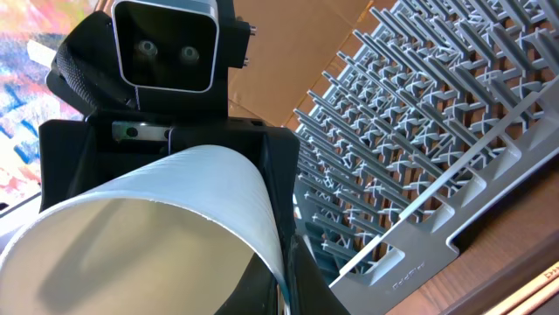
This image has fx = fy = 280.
Query: What is the distance between the camera and point (x=51, y=78)?
Result: ~20.4 centimetres
Query: Depth estimate for point (x=245, y=177), please.
Result: ~11.1 centimetres
Query: From this vantage point, how far off is point (x=147, y=280)?
Result: ~11.2 centimetres
